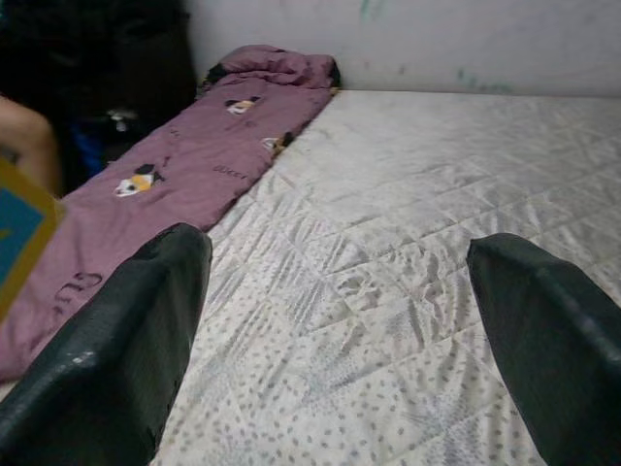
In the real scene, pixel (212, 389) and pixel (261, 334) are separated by 97 mm, point to point.
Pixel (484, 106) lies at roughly 1140 mm from the camera.
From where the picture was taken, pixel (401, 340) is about 525 mm away.
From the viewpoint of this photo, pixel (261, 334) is 554 mm away.
